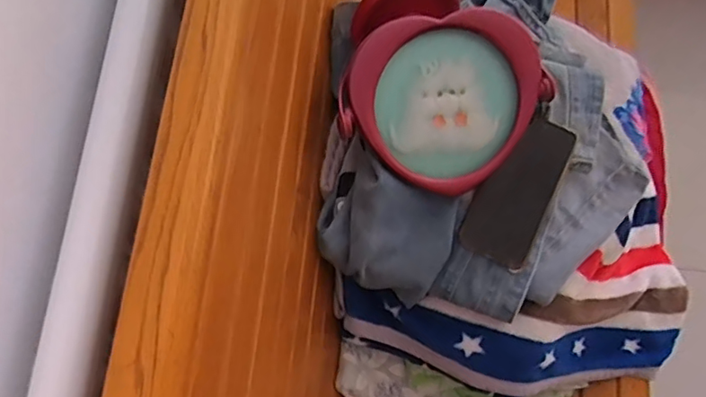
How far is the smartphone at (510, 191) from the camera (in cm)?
62.1
